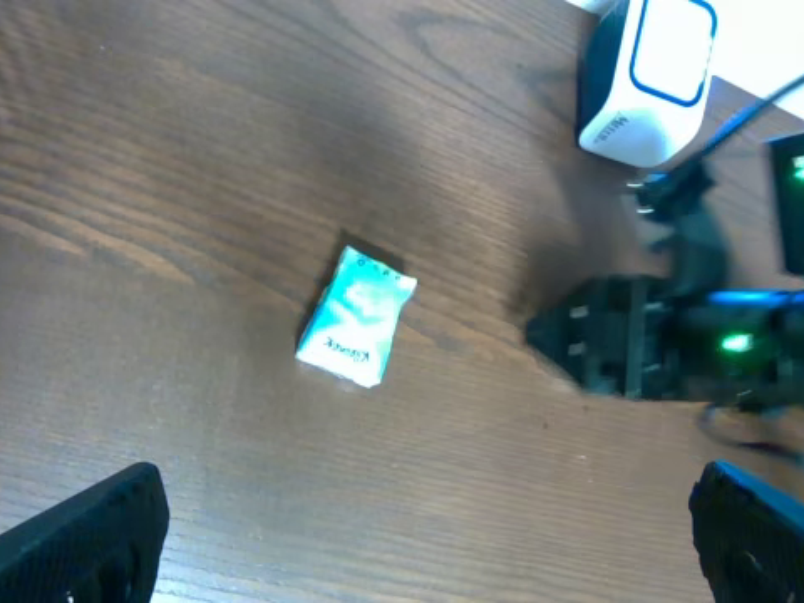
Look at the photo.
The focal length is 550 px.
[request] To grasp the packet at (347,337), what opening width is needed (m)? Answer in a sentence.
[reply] The width of the packet at (347,337) is 0.048 metres.
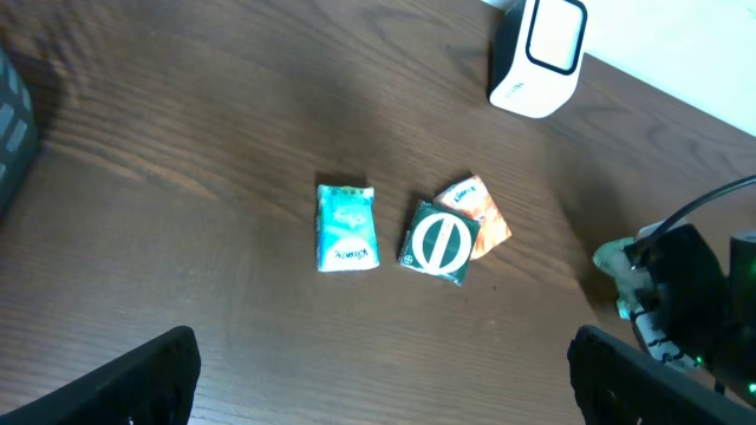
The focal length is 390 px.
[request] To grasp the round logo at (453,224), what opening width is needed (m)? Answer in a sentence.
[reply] The width of the round logo at (453,224) is 0.056 metres.
